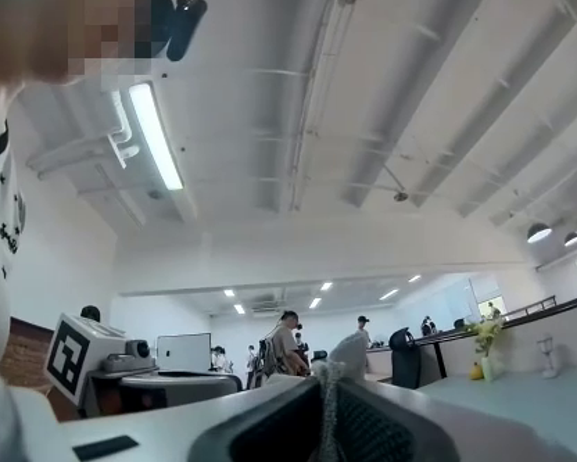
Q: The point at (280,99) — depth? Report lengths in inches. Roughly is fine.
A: Estimated at 85 in.
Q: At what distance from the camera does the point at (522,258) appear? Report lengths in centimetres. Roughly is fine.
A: 347 cm or so.
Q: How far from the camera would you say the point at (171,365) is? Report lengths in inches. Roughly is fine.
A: Looks like 123 in.
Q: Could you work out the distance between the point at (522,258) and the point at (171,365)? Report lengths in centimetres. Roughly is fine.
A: That's roughly 866 cm.
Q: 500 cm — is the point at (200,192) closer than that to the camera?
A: yes
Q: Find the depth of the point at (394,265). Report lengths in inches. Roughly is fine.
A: About 124 in from the camera.
